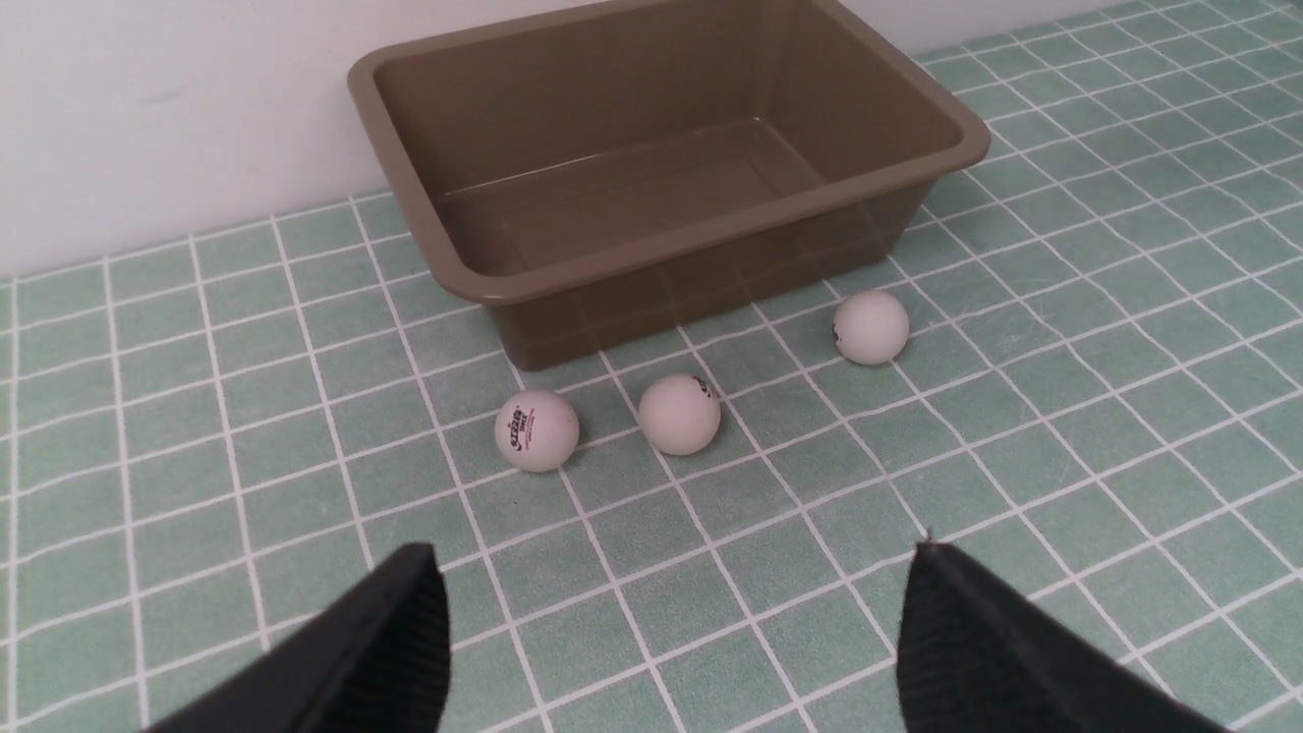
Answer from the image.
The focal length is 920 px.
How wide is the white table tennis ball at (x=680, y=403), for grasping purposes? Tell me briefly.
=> Around 3.9 centimetres, I'd say.
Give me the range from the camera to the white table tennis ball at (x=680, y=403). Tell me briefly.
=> Maybe 43.0 centimetres.
